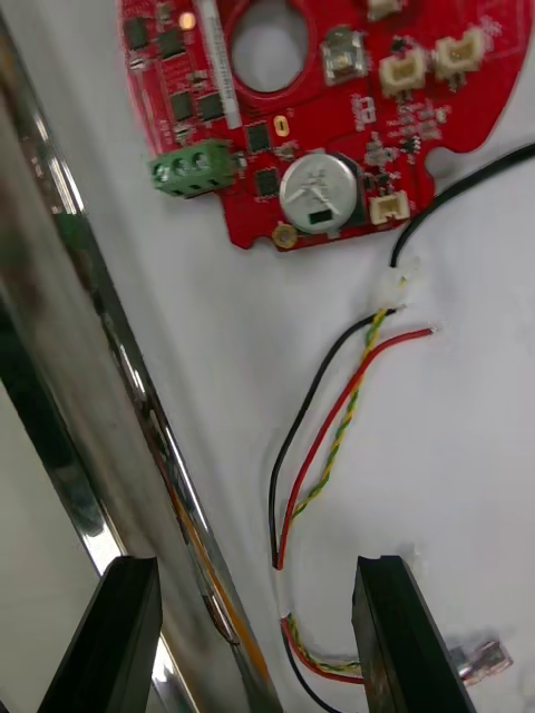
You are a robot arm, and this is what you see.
From the lens, the metal tray seen at x=67, y=334 is about 11.4 centimetres away.
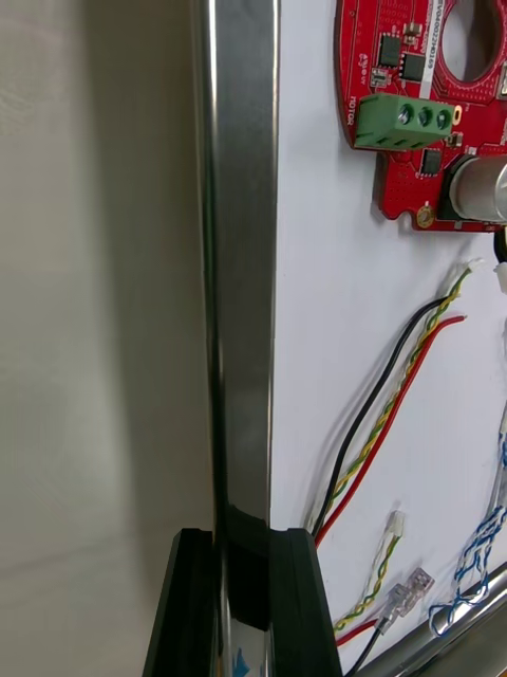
From the lens, pixel x=110, y=115 is about 10.3 centimetres away.
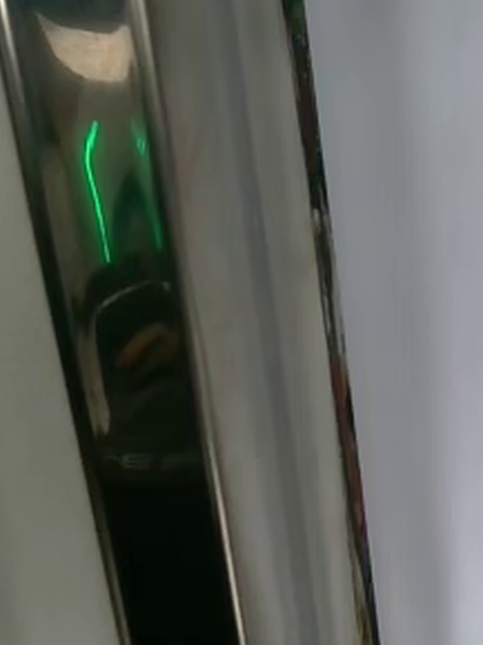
From the lens, pixel x=214, y=425 is about 7.4 centimetres away.
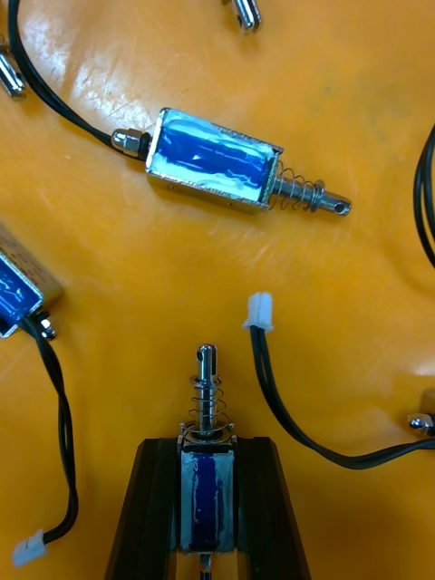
From the lens, pixel x=32, y=365 is about 9.9 centimetres away.
